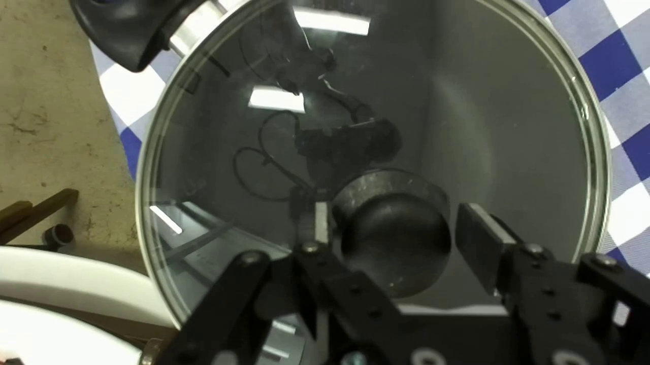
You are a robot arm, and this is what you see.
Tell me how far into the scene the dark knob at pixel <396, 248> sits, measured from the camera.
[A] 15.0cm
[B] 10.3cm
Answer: A
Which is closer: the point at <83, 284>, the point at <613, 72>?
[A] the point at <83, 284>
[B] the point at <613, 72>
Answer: B
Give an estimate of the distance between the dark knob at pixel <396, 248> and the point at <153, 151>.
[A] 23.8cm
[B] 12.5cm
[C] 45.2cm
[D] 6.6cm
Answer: B
